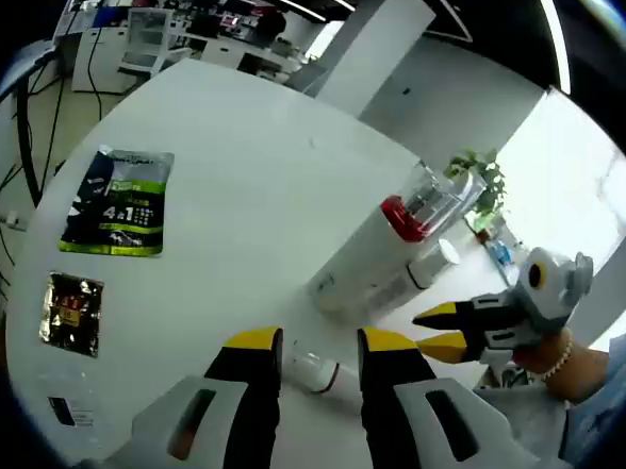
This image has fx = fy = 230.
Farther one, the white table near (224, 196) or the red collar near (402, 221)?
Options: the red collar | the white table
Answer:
the white table
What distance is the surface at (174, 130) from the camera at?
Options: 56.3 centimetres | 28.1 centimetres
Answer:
28.1 centimetres
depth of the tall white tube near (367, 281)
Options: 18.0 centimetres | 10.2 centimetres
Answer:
18.0 centimetres
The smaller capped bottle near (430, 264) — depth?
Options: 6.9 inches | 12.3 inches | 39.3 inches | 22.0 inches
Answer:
6.9 inches
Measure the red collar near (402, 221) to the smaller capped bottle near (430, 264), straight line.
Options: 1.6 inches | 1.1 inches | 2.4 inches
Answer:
2.4 inches
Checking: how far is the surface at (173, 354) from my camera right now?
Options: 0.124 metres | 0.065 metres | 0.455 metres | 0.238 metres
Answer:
0.124 metres
